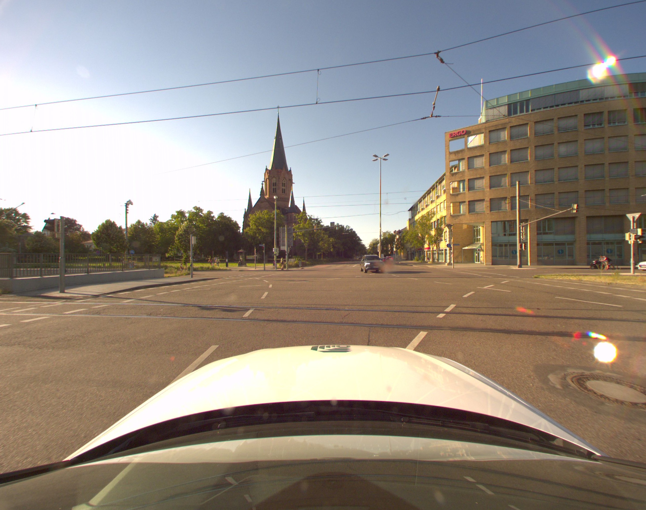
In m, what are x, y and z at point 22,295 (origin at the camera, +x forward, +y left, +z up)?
(10.41, 13.16, -1.78)

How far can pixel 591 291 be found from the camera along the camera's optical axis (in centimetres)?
928

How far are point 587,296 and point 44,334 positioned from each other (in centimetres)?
1504

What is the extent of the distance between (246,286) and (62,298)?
6.85m

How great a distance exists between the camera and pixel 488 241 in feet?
123

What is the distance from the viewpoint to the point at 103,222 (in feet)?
128

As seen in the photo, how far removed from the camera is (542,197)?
115ft

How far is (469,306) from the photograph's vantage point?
23.3ft

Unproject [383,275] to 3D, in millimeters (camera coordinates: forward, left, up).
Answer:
(19652, -4559, -1769)

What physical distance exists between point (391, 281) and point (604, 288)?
8.82 meters

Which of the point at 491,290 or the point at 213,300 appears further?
the point at 491,290

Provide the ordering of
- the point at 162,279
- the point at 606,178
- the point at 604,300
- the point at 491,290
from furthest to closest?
1. the point at 606,178
2. the point at 162,279
3. the point at 491,290
4. the point at 604,300

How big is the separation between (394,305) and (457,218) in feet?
126

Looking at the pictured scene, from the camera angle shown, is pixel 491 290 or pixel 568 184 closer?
pixel 491 290

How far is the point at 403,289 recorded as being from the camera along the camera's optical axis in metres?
10.4

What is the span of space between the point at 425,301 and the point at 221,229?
74.5 meters

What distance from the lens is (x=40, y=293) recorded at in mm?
10581

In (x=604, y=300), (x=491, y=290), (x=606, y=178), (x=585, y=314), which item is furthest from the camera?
(x=606, y=178)

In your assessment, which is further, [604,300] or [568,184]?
[568,184]

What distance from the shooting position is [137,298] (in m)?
9.13

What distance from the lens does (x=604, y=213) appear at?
108ft

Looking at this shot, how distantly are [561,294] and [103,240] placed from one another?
2076 inches

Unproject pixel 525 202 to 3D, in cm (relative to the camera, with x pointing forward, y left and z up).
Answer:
(3570, -2923, 751)
